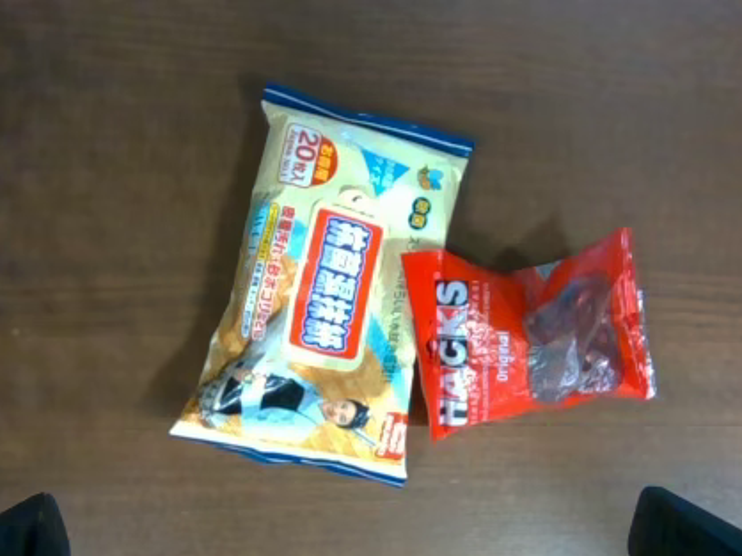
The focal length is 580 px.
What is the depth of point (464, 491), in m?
0.363
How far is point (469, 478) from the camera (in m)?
0.365
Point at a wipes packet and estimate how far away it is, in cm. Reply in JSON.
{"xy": [302, 398], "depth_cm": 32.1}
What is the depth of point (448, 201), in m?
0.366
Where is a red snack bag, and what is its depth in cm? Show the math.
Pixel: (531, 338)
Edges: (418, 347), (641, 313)
Size in the image = √((641 - 418)² + (347 - 313)²) = 226 px
True size ≈ 13.1 cm
Distance = focal length · true size / size in the image = 580 · 13.1 / 226 = 33.6 cm
